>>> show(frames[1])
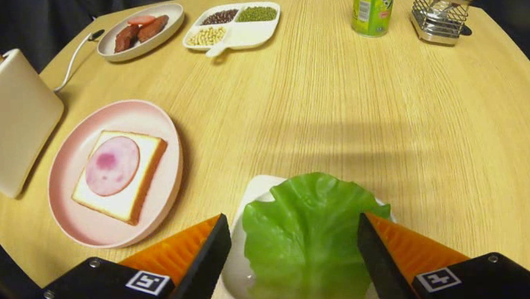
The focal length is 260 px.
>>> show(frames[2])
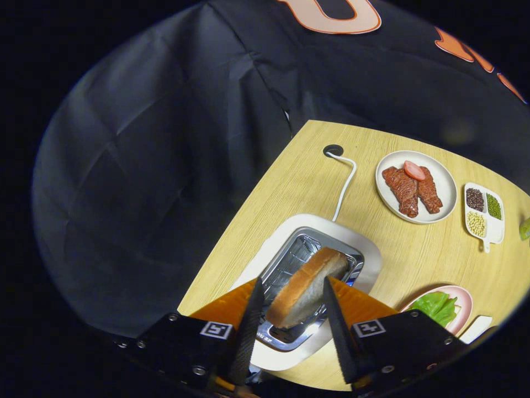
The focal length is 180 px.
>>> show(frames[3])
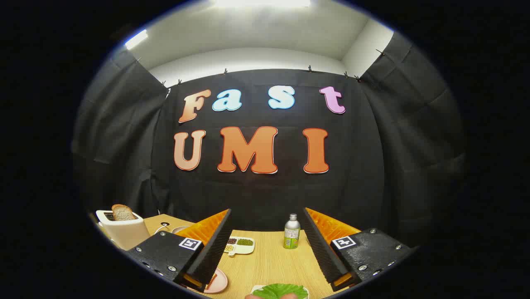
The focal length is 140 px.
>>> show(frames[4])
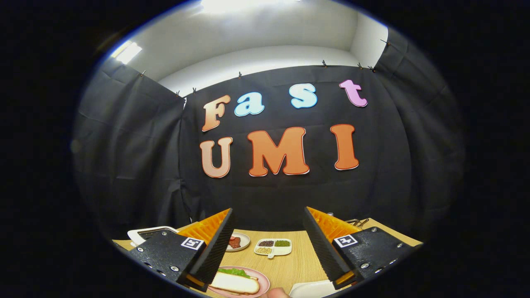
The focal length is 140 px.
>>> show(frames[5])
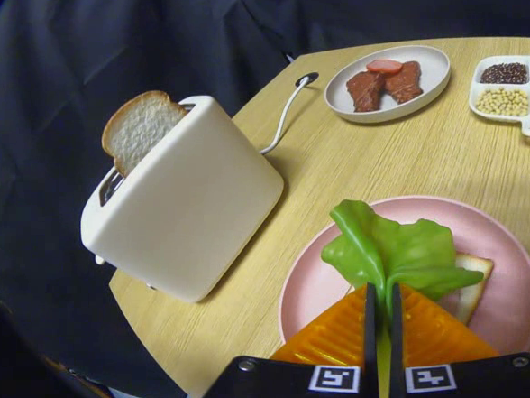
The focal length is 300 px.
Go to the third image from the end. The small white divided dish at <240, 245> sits 43.7 cm from the camera.
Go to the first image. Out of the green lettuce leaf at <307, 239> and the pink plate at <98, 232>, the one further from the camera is the pink plate.
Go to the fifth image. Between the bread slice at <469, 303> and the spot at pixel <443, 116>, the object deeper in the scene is the spot at pixel <443, 116>.
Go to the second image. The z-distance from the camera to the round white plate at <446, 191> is 25.3 cm.
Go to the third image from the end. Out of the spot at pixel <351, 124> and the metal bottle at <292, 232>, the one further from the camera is the spot at pixel <351, 124>.
